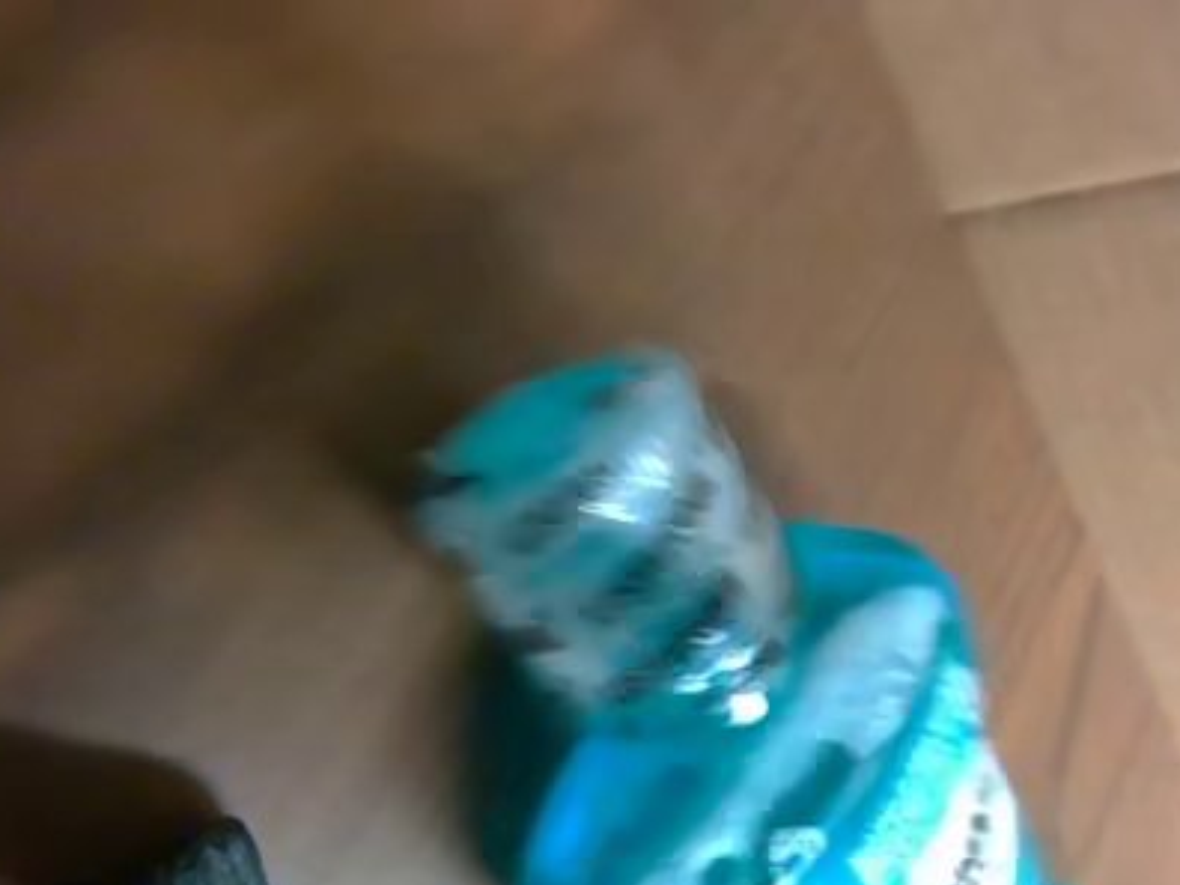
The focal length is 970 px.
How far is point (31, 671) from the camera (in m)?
0.09
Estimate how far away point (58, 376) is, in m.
0.09
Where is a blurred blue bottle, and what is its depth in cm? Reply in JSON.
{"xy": [752, 806], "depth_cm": 10.4}
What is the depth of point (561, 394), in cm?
9.1
